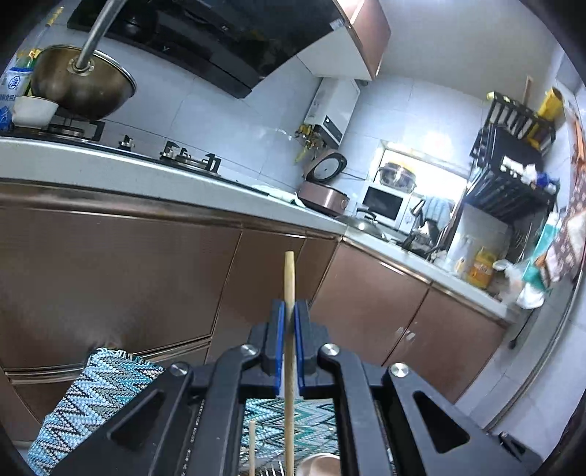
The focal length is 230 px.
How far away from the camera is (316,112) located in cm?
120.7

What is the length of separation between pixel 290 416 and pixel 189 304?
0.40 metres

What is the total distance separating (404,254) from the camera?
32.63 inches

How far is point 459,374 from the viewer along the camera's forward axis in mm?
652

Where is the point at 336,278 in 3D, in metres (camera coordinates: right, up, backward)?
(0.205, -0.143, -0.987)

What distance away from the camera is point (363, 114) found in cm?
147.1

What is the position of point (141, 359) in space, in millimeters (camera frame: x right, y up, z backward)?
(-279, -212, -314)

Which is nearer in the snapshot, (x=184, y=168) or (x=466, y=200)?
(x=184, y=168)

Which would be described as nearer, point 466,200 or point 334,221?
point 334,221

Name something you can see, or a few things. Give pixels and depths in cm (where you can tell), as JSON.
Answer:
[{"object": "wooden chopstick", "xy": [289, 348], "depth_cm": 11.6}, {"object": "pinkish spoon", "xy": [318, 463]}, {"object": "zigzag cloth", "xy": [91, 395]}]

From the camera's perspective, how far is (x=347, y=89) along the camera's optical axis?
4.007ft

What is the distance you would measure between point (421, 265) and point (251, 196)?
0.72m

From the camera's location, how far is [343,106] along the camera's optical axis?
4.197ft

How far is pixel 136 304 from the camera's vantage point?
32.9 cm

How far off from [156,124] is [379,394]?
95.3cm

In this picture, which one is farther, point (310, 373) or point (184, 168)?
point (184, 168)

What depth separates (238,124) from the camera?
0.95 metres

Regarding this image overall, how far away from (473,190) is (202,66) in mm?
1410
